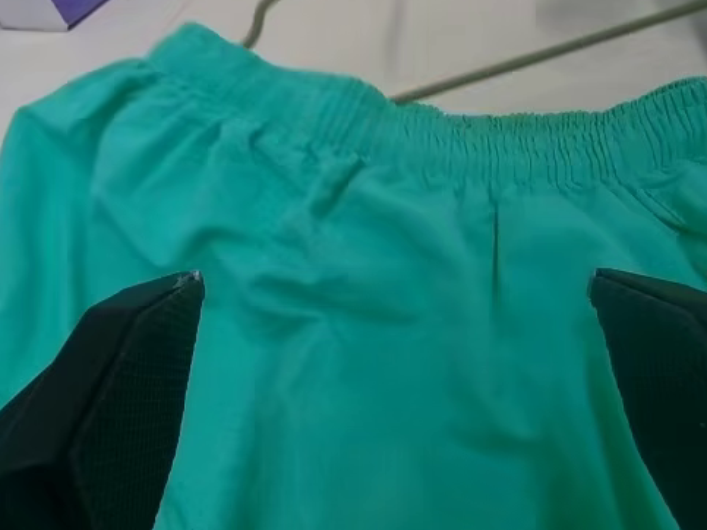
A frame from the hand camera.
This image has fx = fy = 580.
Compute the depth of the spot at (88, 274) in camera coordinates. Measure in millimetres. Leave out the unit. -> 211
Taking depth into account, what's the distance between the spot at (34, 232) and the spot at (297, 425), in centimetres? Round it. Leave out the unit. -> 13
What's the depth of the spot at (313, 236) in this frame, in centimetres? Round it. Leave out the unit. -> 19
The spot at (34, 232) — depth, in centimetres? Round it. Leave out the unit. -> 21
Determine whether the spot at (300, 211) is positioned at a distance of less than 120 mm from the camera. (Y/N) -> N
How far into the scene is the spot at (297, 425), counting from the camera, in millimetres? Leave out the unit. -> 170
